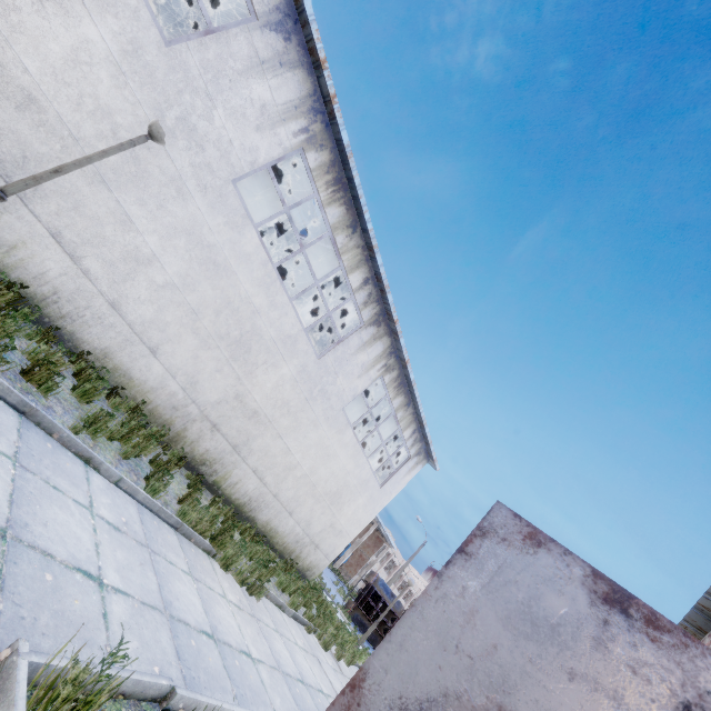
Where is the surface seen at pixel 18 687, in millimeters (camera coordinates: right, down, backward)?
(-1769, 1740, -1865)

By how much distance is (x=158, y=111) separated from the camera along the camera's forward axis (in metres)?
6.94

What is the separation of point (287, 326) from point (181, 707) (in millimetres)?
8314

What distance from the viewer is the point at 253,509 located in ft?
39.3

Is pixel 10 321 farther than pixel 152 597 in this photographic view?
Yes

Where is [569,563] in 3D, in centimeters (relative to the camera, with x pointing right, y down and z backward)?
(60, 58, -99)

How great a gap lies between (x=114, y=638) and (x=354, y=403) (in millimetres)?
19764

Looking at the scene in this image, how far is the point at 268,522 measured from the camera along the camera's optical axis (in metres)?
12.6

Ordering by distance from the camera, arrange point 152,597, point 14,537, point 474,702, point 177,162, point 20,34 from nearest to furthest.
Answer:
point 474,702 → point 14,537 → point 152,597 → point 20,34 → point 177,162

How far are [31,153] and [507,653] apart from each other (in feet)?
29.3

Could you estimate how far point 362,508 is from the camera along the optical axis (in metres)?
16.0

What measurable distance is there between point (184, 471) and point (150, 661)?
7.13 m

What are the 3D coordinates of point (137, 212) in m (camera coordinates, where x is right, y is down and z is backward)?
(-4.47, -2.92, -7.27)

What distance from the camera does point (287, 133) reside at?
8.55m

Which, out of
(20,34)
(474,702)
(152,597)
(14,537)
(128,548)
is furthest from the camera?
(20,34)

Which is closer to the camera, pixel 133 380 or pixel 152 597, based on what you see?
pixel 152 597

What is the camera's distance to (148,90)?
674cm

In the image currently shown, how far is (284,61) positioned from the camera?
315 inches

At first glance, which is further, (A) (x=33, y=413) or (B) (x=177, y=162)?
(B) (x=177, y=162)

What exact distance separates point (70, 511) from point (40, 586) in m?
1.17

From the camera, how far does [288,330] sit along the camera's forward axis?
1043cm

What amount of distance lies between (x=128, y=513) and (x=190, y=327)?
4.89m

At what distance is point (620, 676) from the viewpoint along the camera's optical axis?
81 centimetres
